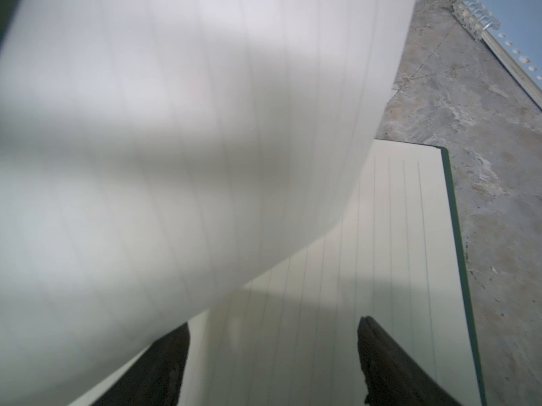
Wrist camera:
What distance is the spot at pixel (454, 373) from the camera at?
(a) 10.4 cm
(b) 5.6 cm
a
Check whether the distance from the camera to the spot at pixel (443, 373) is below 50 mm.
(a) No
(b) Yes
a
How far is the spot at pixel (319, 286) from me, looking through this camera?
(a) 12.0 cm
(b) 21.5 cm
a
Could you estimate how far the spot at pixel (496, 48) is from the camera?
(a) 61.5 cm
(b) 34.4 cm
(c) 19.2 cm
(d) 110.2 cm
c
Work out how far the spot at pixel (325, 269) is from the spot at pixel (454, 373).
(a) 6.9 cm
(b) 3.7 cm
a
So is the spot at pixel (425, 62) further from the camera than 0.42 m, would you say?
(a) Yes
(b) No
b
